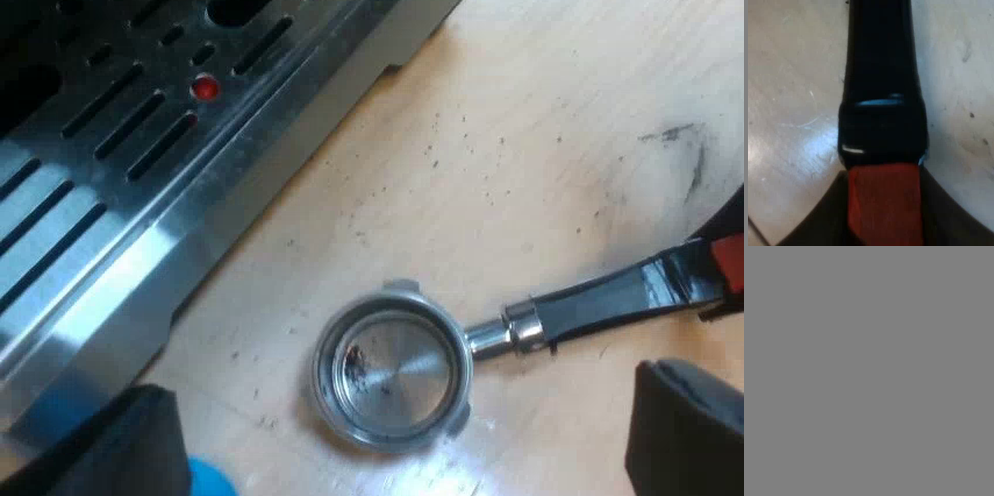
Prompt: For this image, determine the depth of the spot at pixel [863, 130].
Response: around 96mm

Prompt: For this image, determine the depth of the spot at pixel [949, 129].
Response: around 139mm

Prompt: For this image, determine the depth of the spot at pixel [886, 147].
Response: around 94mm

